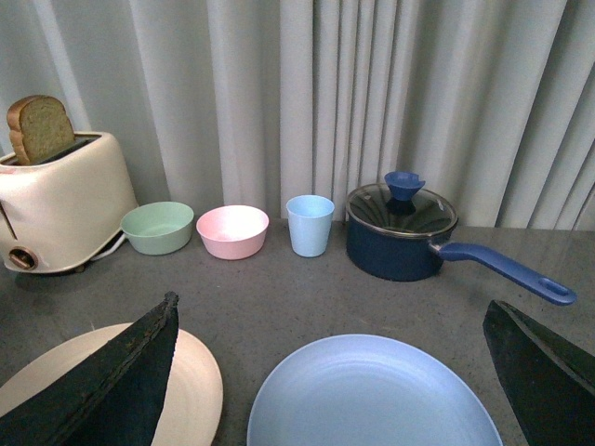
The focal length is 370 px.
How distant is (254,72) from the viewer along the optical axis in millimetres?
580

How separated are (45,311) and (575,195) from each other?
0.859m

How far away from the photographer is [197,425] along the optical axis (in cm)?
33.8

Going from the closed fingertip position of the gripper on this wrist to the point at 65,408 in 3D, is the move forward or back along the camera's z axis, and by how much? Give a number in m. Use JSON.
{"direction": "back", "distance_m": 0.039}

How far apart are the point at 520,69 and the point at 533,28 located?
54mm

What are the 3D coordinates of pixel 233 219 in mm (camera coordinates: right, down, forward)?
(-112, -14, 652)

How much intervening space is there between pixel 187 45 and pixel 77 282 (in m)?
0.402

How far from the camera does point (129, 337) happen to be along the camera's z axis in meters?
0.080

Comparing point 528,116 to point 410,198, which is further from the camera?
point 528,116

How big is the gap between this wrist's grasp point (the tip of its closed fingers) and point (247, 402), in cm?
32.3

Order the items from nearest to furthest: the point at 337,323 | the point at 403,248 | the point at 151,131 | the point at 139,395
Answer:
the point at 139,395 → the point at 337,323 → the point at 403,248 → the point at 151,131

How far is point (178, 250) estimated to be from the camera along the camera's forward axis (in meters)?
0.609

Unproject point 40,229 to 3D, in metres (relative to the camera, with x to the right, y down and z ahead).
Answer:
(-0.347, 0.003, 0.495)

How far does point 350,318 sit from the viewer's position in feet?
1.580

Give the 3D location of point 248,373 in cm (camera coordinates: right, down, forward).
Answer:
(-5.4, 16.1, 40.6)

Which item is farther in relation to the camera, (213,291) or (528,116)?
(528,116)

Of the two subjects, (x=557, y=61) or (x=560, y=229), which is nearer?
(x=557, y=61)

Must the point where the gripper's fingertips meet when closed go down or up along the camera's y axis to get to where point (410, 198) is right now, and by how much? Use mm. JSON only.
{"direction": "up", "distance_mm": 66}

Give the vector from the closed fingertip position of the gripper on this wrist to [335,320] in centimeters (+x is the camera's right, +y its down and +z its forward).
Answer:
(4.0, 9.7, 37.8)

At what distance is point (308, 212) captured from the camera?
621 millimetres

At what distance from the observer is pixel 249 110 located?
60.4 cm

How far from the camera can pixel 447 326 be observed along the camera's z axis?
471 millimetres

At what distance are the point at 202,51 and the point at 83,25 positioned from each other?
0.594ft

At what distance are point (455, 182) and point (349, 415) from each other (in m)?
0.479

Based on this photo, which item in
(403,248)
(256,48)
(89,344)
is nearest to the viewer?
(89,344)

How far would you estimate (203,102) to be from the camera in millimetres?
635

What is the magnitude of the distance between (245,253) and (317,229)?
0.392ft
